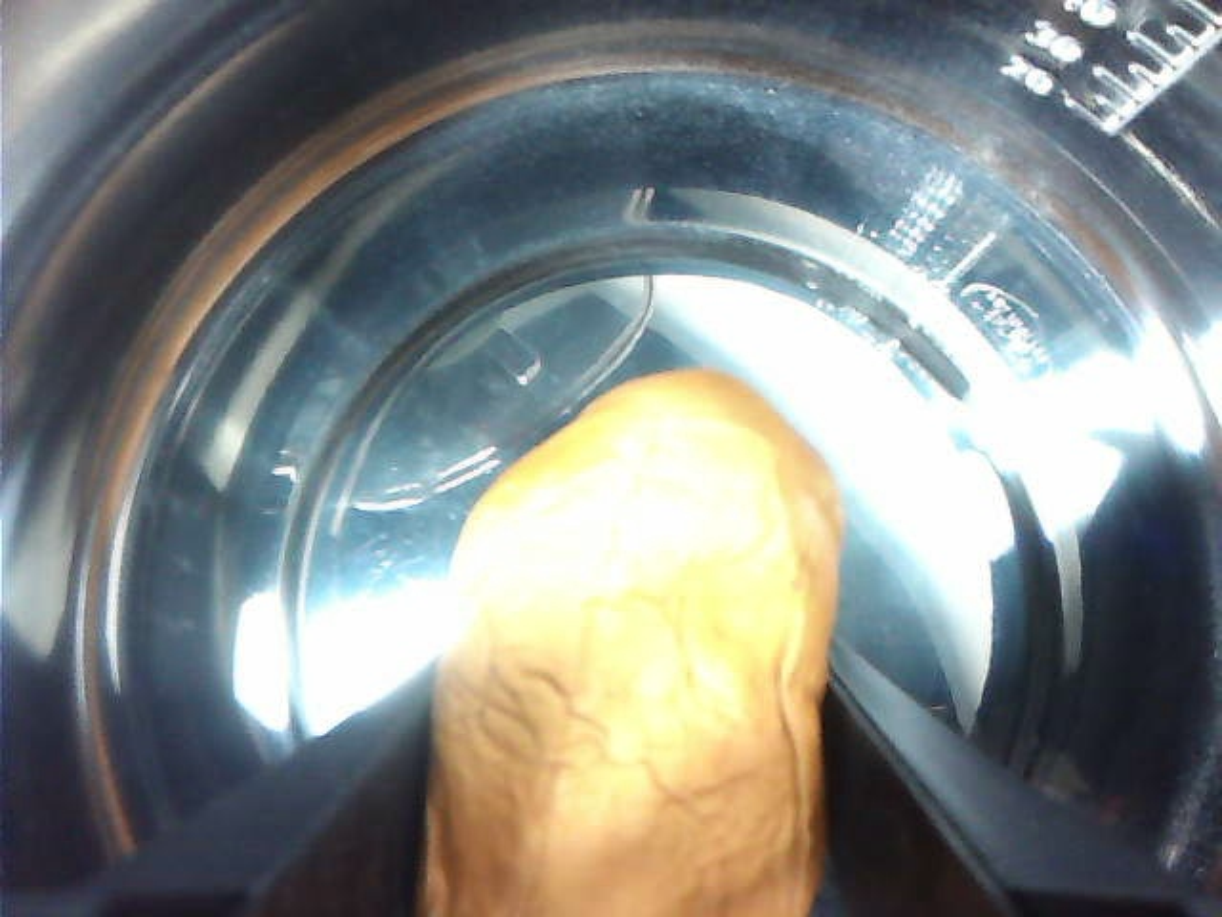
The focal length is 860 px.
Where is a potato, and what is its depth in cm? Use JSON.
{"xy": [631, 763], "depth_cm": 8.4}
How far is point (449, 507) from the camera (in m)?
0.166
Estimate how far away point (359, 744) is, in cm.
9.2
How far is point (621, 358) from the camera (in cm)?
16.7
